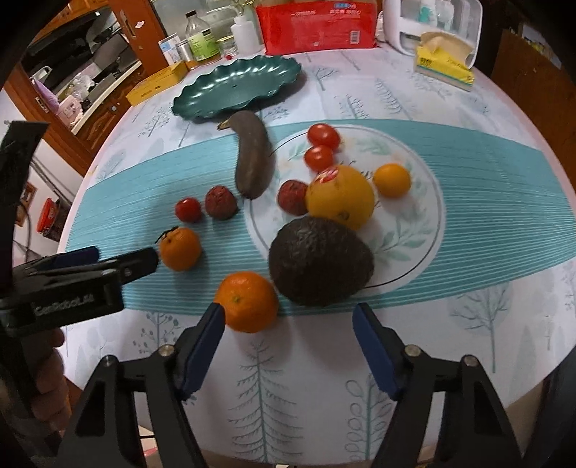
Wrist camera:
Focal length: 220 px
1. For this image, is the camera closer to point (181, 285) or not, when compared with point (219, 146)?
yes
2. What distance separates point (453, 349) from the camera? Report lengths in centimetres. Leave out the unit.
13.1
3. What's the camera-distance offset of point (167, 165) beyond point (369, 301)? Report lengths in centimetres. Leave out the unit.
10.3
4. Is point (235, 120) or point (231, 205) the nearer one?
point (231, 205)
5. How far is point (231, 205) to point (219, 146)? Report lengths in centimetres. Leave out the unit.
11.7
